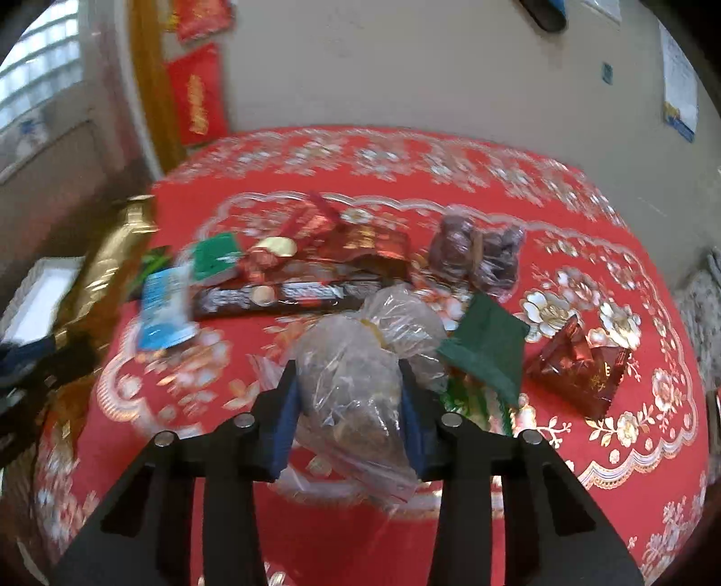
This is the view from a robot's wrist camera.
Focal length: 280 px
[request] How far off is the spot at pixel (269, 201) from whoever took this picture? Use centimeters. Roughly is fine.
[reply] 29cm
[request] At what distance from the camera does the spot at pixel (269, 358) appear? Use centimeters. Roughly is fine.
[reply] 17cm
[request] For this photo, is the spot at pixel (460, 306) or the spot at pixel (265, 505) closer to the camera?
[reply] the spot at pixel (265, 505)
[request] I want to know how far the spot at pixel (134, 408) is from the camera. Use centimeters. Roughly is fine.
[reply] 14cm
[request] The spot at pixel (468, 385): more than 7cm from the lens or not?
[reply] yes
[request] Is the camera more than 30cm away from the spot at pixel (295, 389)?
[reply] no
